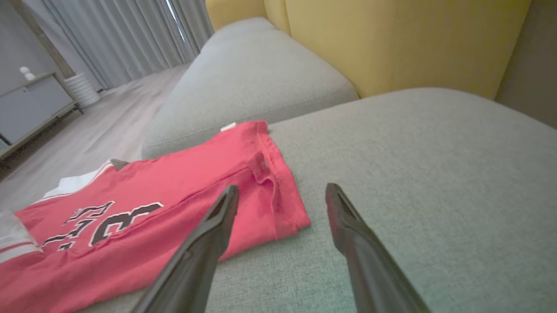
Report the depth value at pixel (233,43). Give it in cm. Reply in plain English. -> Seen from the camera, pixel (233,43) lies at a depth of 110.6 cm.
camera to pixel (478,116) distance pls
Give it in cm. Reply in plain English. -> The distance between the lens and pixel (478,116) is 25.3 cm.
What's the z-distance of pixel (169,168) from the camera (cm)? Reply in plain English. -> Measured from the camera, pixel (169,168) is 30.4 cm away.
Given pixel (76,290) and pixel (283,299), return the one farther from the camera. Reply in plain English. -> When pixel (76,290) and pixel (283,299) are compared by camera distance, the farther is pixel (76,290).
